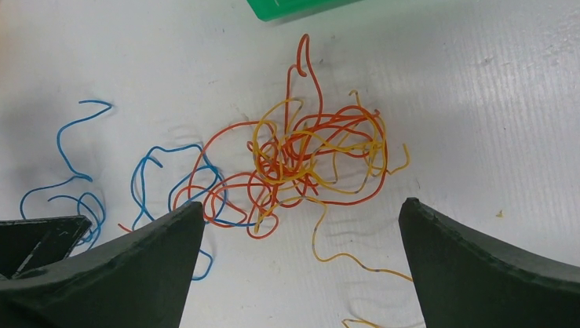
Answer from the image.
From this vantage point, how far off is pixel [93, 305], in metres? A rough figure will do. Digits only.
0.07
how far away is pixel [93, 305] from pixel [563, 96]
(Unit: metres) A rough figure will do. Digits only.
0.23
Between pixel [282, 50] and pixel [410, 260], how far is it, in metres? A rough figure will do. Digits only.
0.16
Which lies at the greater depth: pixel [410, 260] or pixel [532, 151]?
pixel [532, 151]
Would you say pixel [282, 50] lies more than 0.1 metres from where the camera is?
yep
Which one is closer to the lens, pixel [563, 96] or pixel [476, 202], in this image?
pixel [563, 96]
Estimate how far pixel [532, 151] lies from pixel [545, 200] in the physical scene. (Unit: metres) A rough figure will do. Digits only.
0.03
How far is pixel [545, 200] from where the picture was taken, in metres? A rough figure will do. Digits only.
0.19
